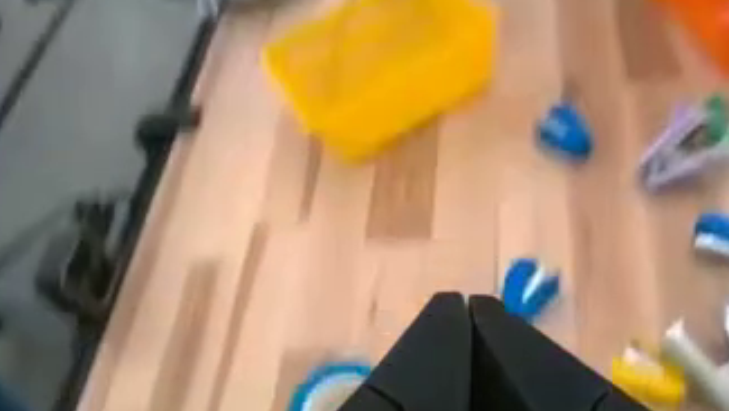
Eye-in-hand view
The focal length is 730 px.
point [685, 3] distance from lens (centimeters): 48.1
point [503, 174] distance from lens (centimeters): 48.1
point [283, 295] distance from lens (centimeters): 47.9
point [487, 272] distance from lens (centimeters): 43.9
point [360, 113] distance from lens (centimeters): 49.3
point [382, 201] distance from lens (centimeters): 50.1
